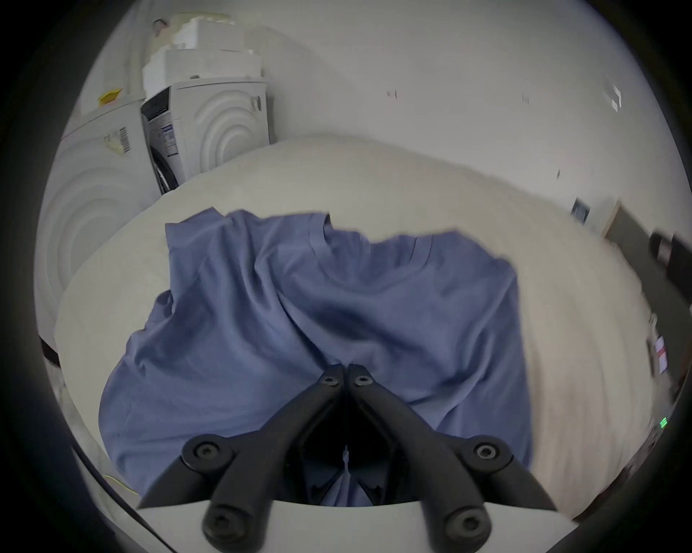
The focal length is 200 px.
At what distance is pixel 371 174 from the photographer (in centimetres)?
52.3

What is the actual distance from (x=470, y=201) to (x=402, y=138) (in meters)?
0.585

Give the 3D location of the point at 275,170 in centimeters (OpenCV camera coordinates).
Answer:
(-20.2, -30.1, 50.5)

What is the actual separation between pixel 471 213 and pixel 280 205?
0.435 metres

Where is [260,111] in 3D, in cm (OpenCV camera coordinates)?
(-41.3, -79.7, 71.2)

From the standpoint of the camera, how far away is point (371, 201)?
0.397m

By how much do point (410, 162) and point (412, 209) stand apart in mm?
470

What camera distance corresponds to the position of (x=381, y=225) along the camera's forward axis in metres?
0.336

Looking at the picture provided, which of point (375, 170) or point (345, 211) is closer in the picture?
point (345, 211)

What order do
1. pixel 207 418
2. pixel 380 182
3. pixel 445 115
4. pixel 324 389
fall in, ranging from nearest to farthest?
pixel 324 389 < pixel 207 418 < pixel 380 182 < pixel 445 115

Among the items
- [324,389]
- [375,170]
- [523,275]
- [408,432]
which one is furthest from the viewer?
[375,170]

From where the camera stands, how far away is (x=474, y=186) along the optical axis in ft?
2.010

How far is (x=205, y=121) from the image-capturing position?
1.510ft

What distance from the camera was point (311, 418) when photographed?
0.063 meters

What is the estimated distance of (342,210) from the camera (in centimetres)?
36.4

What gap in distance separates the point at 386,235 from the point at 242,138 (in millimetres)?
833

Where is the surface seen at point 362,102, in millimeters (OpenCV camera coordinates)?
(75, -843, 744)

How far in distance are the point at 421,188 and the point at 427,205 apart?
0.364ft

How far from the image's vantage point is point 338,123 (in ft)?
2.777

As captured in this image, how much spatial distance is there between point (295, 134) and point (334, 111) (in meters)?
0.260

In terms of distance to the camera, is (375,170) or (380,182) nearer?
(380,182)

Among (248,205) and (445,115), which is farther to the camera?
(445,115)

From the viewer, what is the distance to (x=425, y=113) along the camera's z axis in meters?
0.709
